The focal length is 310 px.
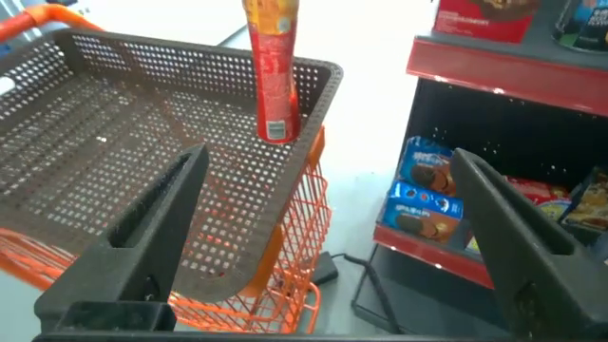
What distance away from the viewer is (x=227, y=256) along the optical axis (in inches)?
13.92

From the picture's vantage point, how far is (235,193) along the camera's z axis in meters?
0.41

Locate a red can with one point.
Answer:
(273, 70)

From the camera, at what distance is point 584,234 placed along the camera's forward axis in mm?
598

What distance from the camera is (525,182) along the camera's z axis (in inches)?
24.50

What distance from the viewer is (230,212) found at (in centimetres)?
39.2

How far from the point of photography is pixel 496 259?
9.7 cm

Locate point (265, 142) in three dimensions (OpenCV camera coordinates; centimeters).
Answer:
(-5.7, -4.6, 46.1)

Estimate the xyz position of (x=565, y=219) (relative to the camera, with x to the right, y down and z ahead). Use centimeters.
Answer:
(52.2, 9.1, 60.9)

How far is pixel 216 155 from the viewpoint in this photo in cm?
44.9

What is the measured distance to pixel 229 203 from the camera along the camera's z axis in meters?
0.40

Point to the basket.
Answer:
(113, 142)

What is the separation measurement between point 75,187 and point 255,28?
0.32 metres
